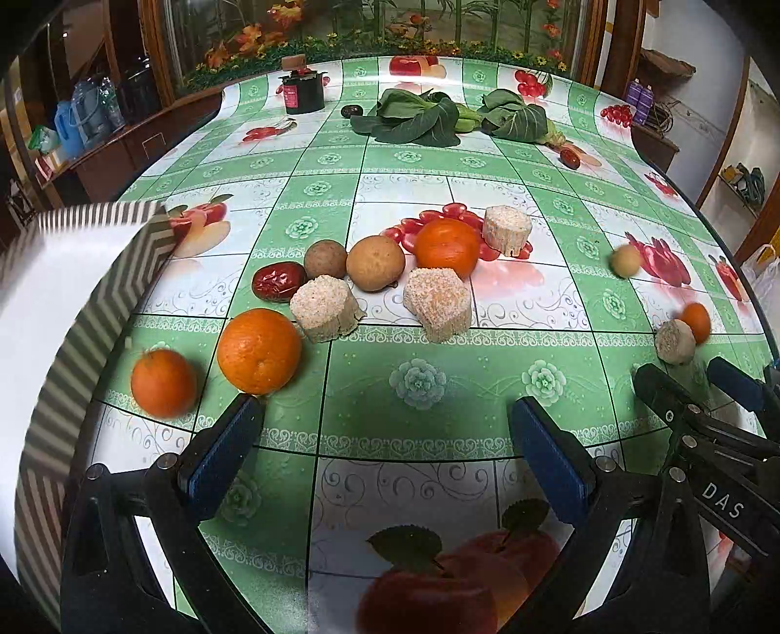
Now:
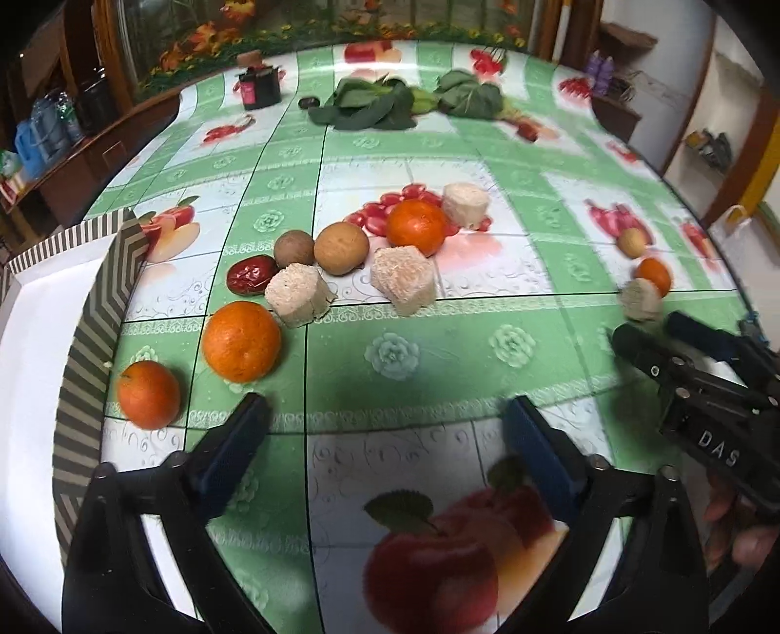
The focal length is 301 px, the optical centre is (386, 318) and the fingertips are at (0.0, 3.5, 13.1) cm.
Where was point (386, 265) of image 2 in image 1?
[421, 286]
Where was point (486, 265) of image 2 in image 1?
[523, 294]
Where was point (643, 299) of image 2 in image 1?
[678, 342]
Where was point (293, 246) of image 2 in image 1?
[325, 256]
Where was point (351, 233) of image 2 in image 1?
[387, 248]
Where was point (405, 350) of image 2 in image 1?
[432, 378]
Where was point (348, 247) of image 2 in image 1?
[383, 263]
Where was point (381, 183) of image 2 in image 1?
[420, 199]
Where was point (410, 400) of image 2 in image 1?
[431, 432]
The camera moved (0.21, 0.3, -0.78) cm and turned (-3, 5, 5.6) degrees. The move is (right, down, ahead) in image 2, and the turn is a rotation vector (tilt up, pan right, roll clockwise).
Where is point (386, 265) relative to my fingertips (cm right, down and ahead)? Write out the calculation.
Same point in image 1: (421, 286)
Lens distortion: small
With the camera's turn undone = (421, 286) rotated by (3, -5, -5.6) degrees = (391, 268)
Shift in x = 391 - 386 = 5 px, too small to triangulate
Estimated depth ≈ 13.9 cm
Right of the camera = (x - centre x) * depth / focal length = (386 - 386) * 13.9 / 301 = 0.0 cm
Down from the camera = (y - centre y) * depth / focal length = (265 - 318) * 13.9 / 301 = -2.4 cm
From the fingertips = (right, down, depth) - fingertips = (0.0, -2.4, 13.9) - (0.0, 3.5, 13.1) = (0.0, -5.9, 0.8) cm
Between the fingers? no
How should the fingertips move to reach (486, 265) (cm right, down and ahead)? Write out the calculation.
Same point in image 1: (523, 294)
Lens distortion: small
With the camera's turn undone = (523, 294) rotated by (3, -5, -5.6) degrees = (490, 268)
Shift in x = 490 - 486 = 4 px, too small to triangulate
Estimated depth ≈ 16.3 cm
Right of the camera ≈ 5.7 cm
Down from the camera ≈ -3.1 cm
From the fingertips = (right, down, depth) - fingertips = (5.7, -3.1, 16.3) - (0.0, 3.5, 13.1) = (5.7, -6.6, 3.2) cm
Between the fingers? no
